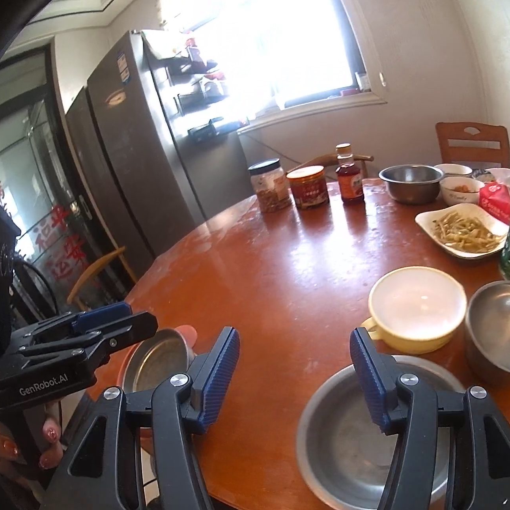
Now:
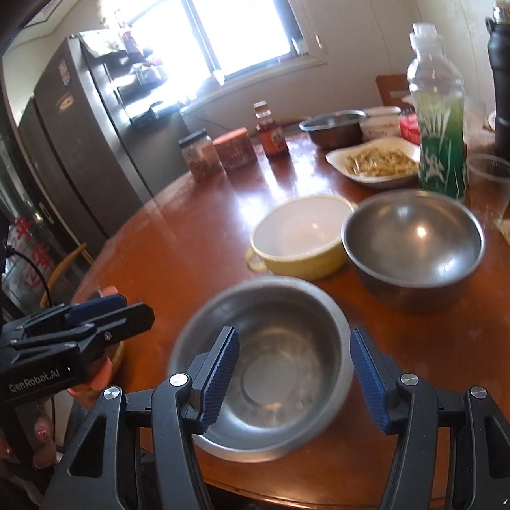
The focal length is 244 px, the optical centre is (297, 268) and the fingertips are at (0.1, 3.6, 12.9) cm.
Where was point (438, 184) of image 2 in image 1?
out of view
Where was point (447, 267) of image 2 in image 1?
out of view
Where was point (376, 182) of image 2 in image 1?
[465, 256]
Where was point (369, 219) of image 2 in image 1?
[479, 304]
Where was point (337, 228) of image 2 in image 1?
[445, 305]
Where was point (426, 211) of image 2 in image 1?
out of view
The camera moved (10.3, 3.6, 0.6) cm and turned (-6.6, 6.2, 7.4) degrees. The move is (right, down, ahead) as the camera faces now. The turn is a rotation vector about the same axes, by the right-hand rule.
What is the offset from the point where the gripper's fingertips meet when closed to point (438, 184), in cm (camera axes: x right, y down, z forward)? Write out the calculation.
In image 1: out of view, so can't triangulate
Depth by eye ≈ 25.2 cm
Right of the camera ≈ 17.5 cm
Down from the camera ≈ -10.4 cm
From the fingertips = (right, down, depth) − fingertips = (17.5, -10.4, 25.2) − (0.1, 3.6, 12.9) = (17.4, -14.0, 12.3) cm
Would the fingertips close on that exact spot? no
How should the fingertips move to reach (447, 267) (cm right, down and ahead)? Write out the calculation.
In image 1: out of view, so can't triangulate
Depth by eye ≈ 17.6 cm
Right of the camera ≈ 12.6 cm
Down from the camera ≈ -0.1 cm
From the fingertips = (right, down, depth) − fingertips = (12.6, -0.1, 17.6) − (0.1, 3.6, 12.9) = (12.5, -3.7, 4.7) cm
Would the fingertips close on that exact spot? no
